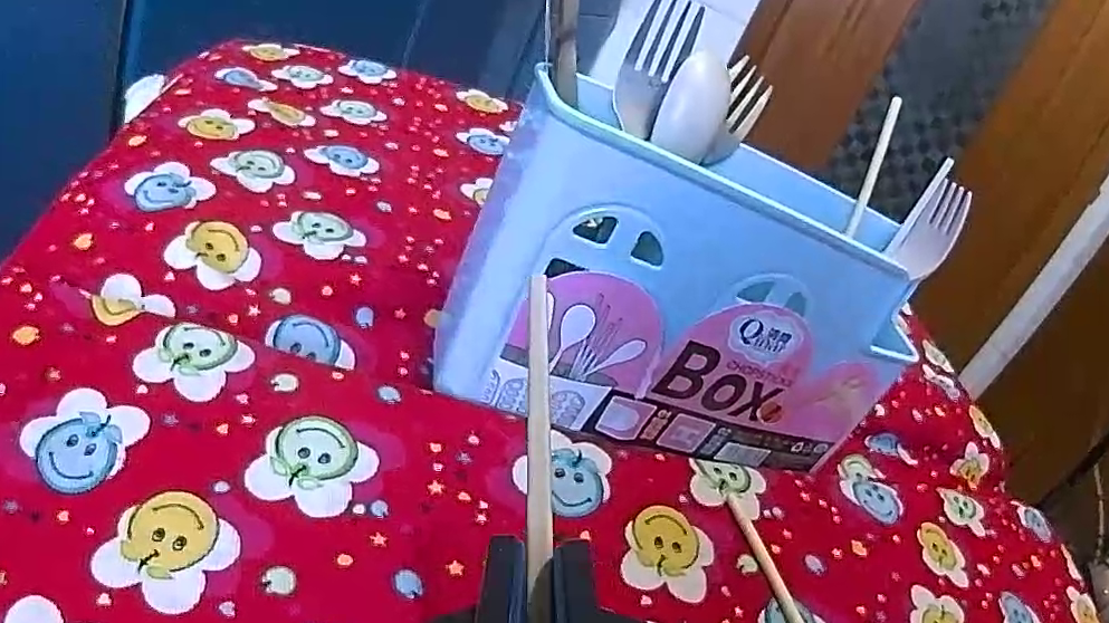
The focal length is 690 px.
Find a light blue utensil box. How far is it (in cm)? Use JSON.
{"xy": [718, 322], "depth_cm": 23.2}
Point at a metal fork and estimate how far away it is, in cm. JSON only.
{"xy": [662, 44], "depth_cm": 23.1}
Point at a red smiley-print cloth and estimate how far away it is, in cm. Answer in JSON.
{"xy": [172, 488], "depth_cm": 17.6}
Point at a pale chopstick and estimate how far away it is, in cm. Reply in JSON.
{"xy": [781, 593], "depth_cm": 22.8}
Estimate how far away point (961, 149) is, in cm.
125.9
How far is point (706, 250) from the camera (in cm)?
21.6
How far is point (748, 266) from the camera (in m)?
0.220
